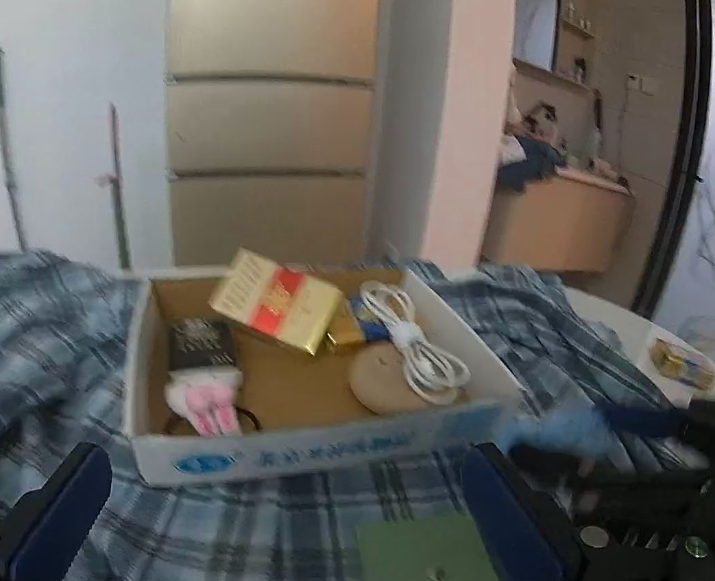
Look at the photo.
I want to know how far the spot at pixel (585,400) is from the camera. [m]
Answer: 0.30 meters.
How far into the scene is the spot at pixel (606,152), counting from the camera? [m]
Answer: 1.81 meters.
I want to know how far the spot at pixel (607,197) is from the camera. [m]
Answer: 1.54 meters.
Tell me the distance between the camera and the spot at pixel (423,354). [m]
Answer: 0.31 meters.
